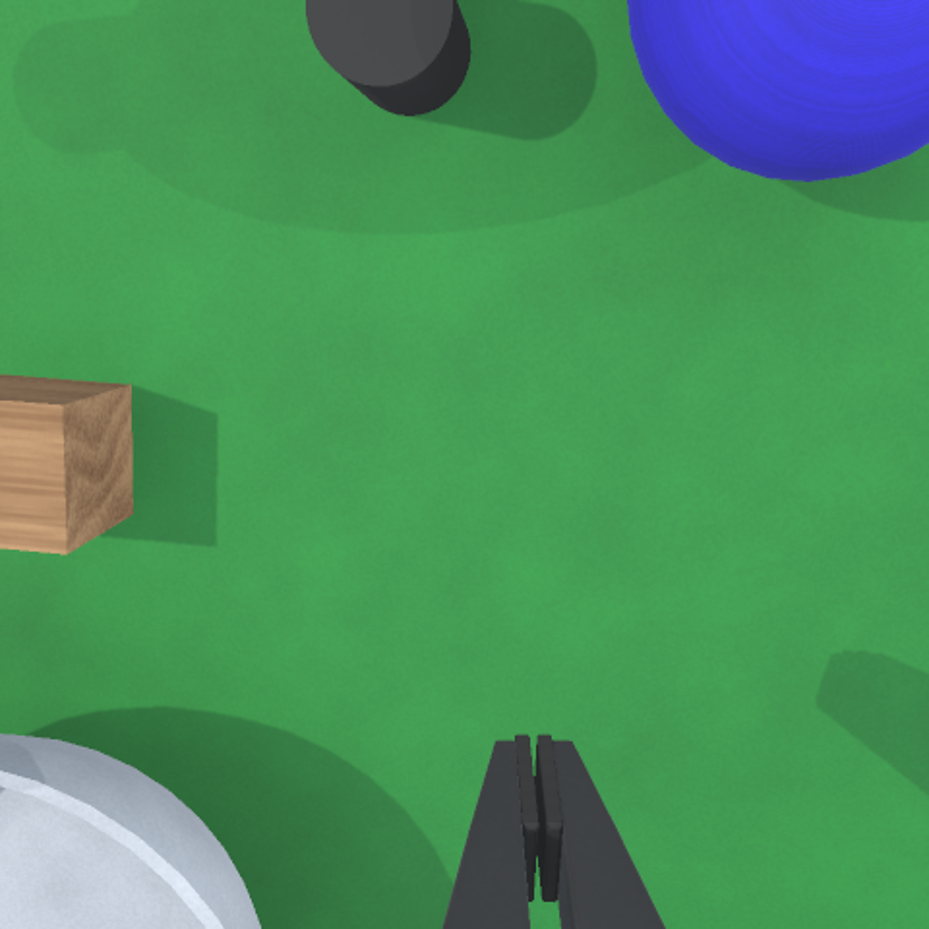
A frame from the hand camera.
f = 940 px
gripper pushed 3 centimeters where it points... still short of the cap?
yes
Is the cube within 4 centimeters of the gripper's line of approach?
no
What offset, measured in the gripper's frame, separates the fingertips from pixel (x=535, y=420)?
0.6 centimeters right / 1.3 centimeters up / 8.1 centimeters forward
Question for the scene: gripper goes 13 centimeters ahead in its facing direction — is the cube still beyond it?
no
